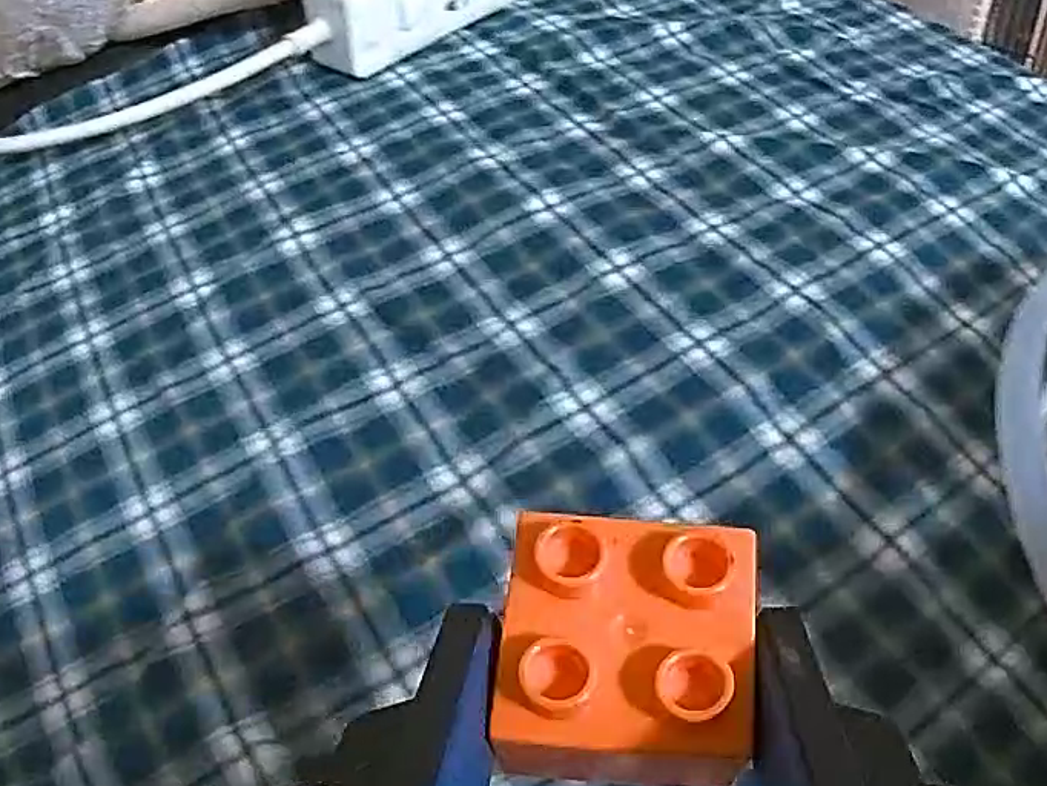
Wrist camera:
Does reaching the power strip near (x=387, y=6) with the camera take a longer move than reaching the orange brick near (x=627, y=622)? Yes.
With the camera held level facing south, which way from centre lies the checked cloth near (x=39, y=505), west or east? East.
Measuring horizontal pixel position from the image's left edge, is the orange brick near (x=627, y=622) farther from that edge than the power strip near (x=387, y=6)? Yes.
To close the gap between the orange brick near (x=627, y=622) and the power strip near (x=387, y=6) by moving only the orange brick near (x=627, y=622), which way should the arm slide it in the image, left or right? Left.
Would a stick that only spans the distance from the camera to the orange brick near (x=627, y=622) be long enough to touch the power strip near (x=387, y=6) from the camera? No.
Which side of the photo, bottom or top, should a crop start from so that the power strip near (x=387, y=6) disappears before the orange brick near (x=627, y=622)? Top.
